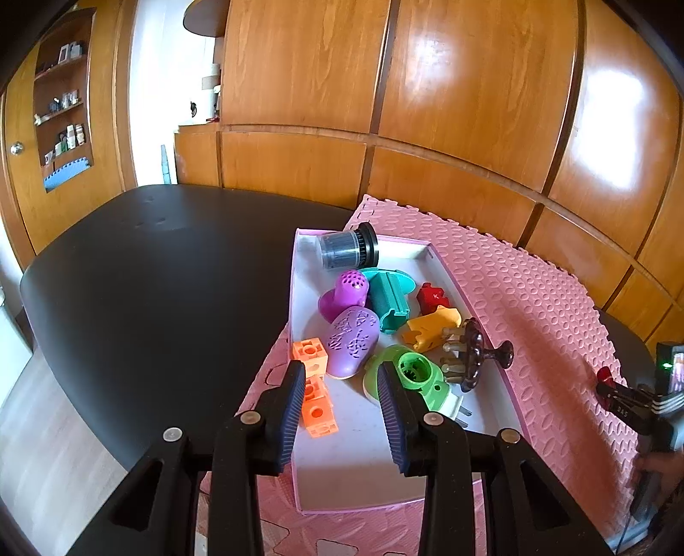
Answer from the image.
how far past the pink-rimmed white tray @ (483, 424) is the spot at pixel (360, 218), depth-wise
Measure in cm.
24.4 centimeters

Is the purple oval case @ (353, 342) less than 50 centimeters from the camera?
yep

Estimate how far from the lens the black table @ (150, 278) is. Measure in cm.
31.1 centimeters

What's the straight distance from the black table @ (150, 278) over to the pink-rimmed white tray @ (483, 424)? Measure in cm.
44.6 centimeters

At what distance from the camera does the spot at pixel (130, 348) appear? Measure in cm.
22.4 centimeters

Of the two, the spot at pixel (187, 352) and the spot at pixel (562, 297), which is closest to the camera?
the spot at pixel (187, 352)

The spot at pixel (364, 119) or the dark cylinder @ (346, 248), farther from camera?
the spot at pixel (364, 119)

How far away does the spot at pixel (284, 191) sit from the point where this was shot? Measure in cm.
57.8 centimeters

